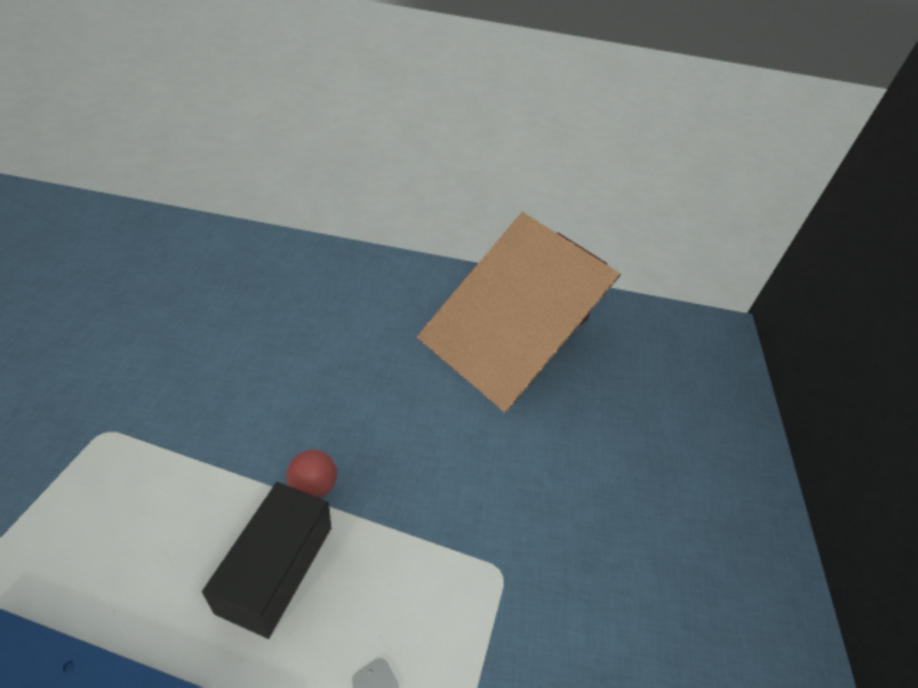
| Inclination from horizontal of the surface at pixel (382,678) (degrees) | 0 |
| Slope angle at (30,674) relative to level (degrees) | 0 |
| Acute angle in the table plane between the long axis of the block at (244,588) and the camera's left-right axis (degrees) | 70 |
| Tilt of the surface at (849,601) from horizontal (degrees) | 90 |
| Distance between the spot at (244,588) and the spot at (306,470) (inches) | 3.8 |
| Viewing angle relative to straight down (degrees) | 44 |
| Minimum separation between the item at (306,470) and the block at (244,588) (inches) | 0.3 |
